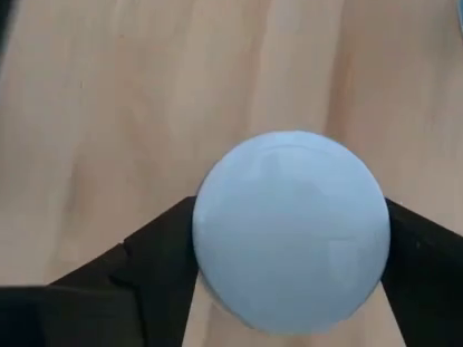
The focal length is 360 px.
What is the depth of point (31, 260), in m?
0.198
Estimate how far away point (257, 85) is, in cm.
21.6
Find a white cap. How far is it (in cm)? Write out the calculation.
Location: (291, 214)
Edges: (193, 232), (389, 232)
Size in pixels = 389 - 193 = 196 px
Actual size: about 4.8 cm
Distance = focal length * actual size / size in pixels = 360 * 4.8 / 196 = 8.8 cm
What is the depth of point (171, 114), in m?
0.211
